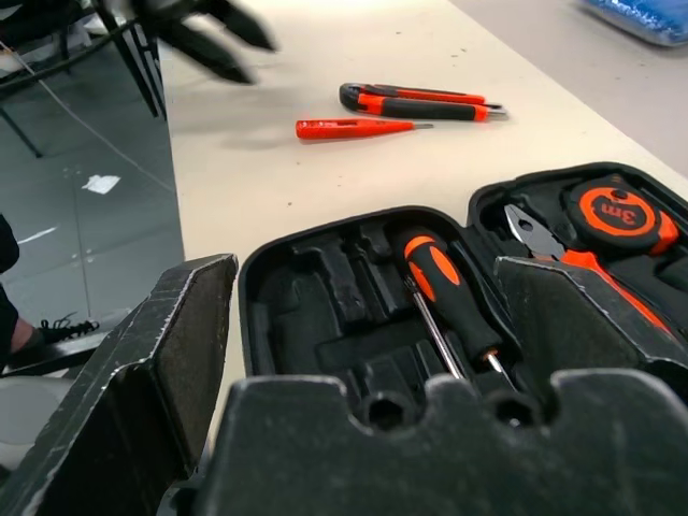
> Give me the range from the camera to the surface at x=286, y=110. (Unit: millimeters)
That's 397 mm.
> From this vantage point, how far off is the surface at x=392, y=141 (millimeters)?
The surface at x=392, y=141 sits about 359 mm away.
> From the camera's point of view, how much farther is the surface at x=663, y=31 than the surface at x=418, y=199 (millimeters)?
108 mm.
> Along the viewing direction, how far away is the surface at x=311, y=127 (millimeters)?
Looks like 356 mm.
> Which has the larger distance to the camera, the surface at x=642, y=220 or the surface at x=596, y=124?
It would be the surface at x=596, y=124.
> How far are the surface at x=286, y=110 and the surface at x=663, y=31 from each other (millimeters)?
Looks like 381 mm.
> What's the spatial distance between the surface at x=311, y=127 and the surface at x=418, y=199 (millimeters)?
It comes to 115 mm.
> Based on this photo, what's the distance between the surface at x=642, y=220 and the surface at x=596, y=124 (millimeters)?
Roughly 136 mm in a straight line.
